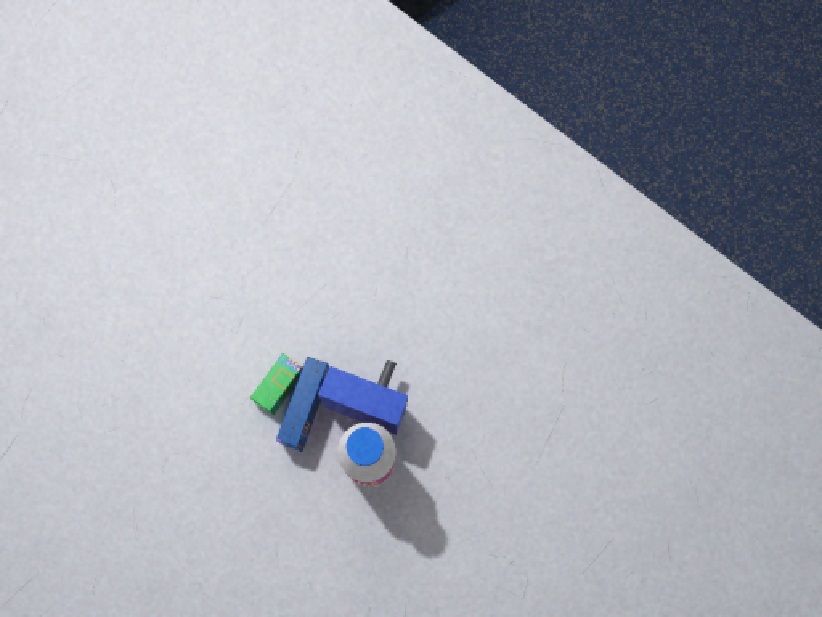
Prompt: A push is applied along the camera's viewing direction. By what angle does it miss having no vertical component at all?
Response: 72°

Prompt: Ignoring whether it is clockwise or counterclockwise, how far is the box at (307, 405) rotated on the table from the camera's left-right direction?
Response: 72°

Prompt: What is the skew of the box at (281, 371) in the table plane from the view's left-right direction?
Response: 57°

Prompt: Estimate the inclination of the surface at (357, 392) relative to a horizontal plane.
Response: 0°

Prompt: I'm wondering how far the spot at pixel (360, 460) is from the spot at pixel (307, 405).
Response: 13.2 cm

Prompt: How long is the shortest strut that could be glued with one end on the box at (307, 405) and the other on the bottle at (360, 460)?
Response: 4.2 cm

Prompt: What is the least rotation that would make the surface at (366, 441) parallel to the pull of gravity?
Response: 90°

